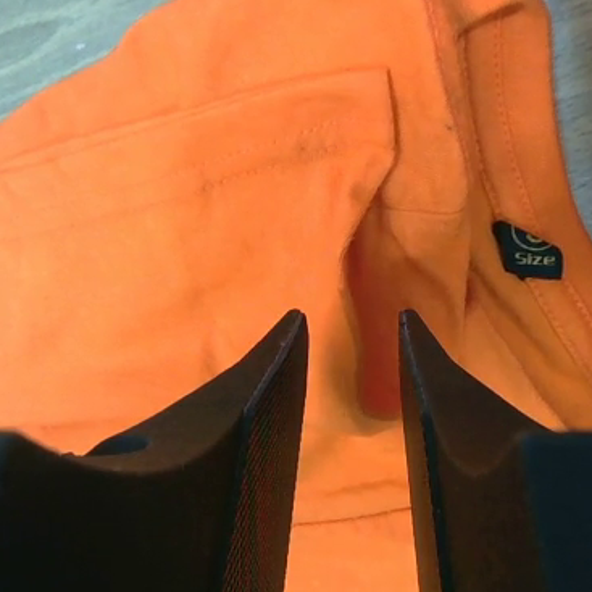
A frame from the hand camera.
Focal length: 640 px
| the size label_width | 0.01 m |
| camera range to the orange cloth | 0.18 m |
| the orange cloth at (178, 223)–the size label at (526, 250) distance | 0.10 m |
| physical length of the size label | 0.02 m |
